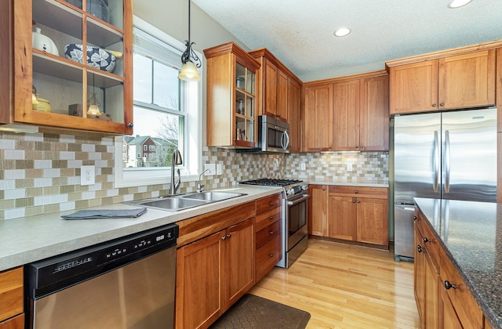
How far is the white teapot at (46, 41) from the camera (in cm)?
113.9
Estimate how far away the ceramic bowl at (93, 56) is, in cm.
133.2
